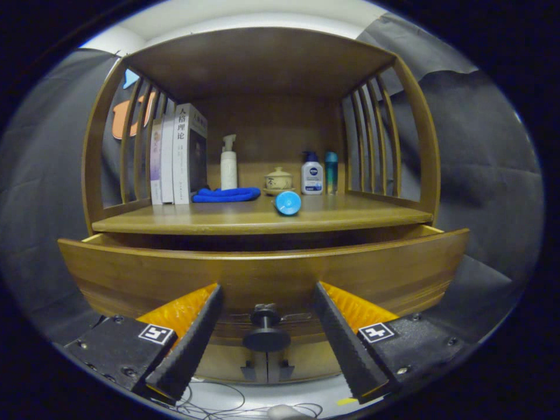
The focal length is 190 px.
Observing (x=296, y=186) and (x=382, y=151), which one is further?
(x=296, y=186)

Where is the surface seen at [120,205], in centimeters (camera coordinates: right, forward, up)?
(-29.4, 25.3, 1.1)

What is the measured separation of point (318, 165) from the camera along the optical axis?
1.670 ft

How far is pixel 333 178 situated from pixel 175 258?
501 millimetres

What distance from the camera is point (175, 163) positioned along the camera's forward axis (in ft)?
1.149

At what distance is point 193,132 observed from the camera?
37.7 cm

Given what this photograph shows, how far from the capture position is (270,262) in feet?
0.446

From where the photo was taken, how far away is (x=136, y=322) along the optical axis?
57mm

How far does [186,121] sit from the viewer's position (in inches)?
13.01

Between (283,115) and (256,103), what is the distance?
0.094 m

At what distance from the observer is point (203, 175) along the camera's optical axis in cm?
47.6

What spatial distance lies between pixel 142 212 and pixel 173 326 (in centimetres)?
29.4

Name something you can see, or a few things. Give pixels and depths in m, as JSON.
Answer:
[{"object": "dark round knob", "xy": [266, 333], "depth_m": 0.098}, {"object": "drawer", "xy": [135, 274], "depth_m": 0.126}, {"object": "small lidded ceramic jar", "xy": [278, 179], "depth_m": 0.464}, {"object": "folded blue cloth", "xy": [226, 195], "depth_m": 0.399}, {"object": "slim teal bottle", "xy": [331, 172], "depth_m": 0.536}, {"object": "white pump bottle", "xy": [228, 163], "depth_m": 0.471}]

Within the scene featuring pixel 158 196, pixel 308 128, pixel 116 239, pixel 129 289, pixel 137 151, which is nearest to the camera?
pixel 129 289

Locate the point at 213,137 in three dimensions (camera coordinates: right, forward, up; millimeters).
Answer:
(-194, 492, 246)

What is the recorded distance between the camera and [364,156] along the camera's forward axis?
43.8 centimetres

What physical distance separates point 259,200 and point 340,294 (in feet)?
1.059

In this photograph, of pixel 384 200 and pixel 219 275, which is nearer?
pixel 219 275
